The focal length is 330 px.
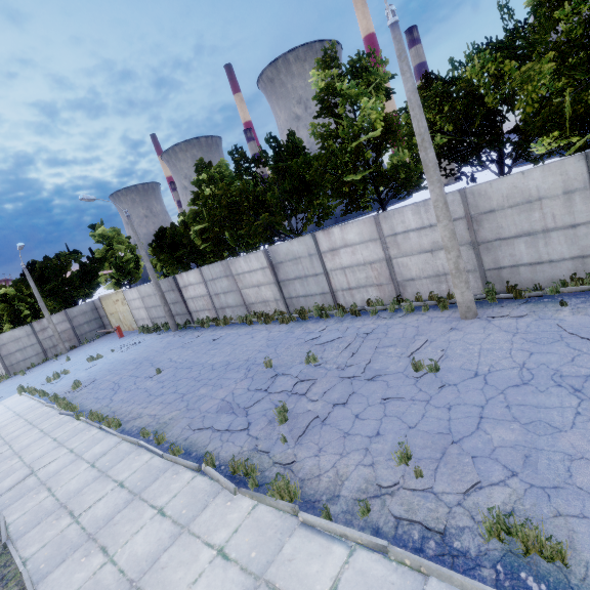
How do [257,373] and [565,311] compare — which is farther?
[257,373]

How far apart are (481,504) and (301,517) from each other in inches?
104

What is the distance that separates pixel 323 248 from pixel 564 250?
8.18 meters

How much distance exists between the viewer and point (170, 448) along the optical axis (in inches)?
323

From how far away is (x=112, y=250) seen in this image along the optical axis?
34.5 meters

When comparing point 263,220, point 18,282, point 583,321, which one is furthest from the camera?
point 18,282

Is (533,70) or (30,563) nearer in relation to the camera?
(30,563)

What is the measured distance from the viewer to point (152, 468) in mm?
8142

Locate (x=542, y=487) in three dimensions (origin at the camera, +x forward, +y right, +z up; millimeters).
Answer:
(4777, 3401, -2636)

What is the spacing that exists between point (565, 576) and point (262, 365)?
9.27m

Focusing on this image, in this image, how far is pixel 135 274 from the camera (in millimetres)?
37506

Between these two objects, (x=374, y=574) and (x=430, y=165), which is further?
(x=430, y=165)

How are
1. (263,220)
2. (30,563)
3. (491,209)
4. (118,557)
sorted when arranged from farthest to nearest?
1. (263,220)
2. (491,209)
3. (30,563)
4. (118,557)

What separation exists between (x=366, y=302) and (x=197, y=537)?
33.7 feet

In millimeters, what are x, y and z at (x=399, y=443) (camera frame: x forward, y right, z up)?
(5832, 1795, -2534)

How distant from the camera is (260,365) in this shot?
1216cm

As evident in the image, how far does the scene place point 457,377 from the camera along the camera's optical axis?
7.71 m

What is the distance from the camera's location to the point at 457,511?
4.82 meters

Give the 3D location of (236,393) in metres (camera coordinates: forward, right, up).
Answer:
(10.56, -1.90, -3.14)

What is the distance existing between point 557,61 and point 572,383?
1075 centimetres

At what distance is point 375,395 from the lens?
317 inches

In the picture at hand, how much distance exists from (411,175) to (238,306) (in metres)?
11.6

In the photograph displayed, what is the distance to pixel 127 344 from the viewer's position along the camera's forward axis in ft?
79.0
